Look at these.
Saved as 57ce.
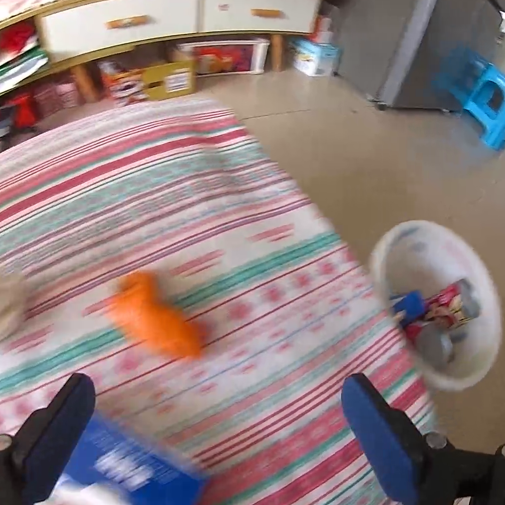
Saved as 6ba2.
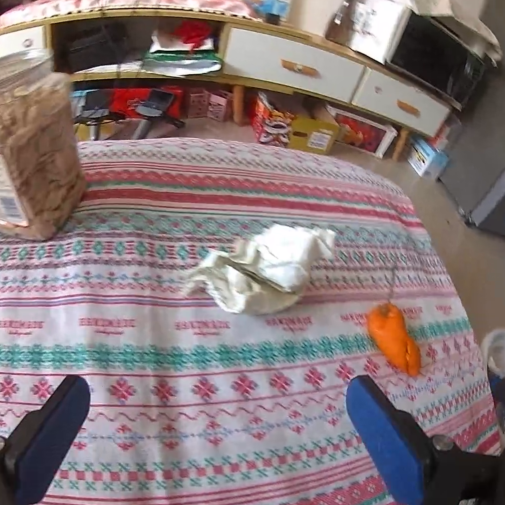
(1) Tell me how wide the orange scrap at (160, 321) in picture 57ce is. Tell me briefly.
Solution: 36 mm, roughly.
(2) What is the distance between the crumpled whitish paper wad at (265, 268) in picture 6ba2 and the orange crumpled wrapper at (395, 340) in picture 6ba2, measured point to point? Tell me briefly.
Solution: Around 132 mm.
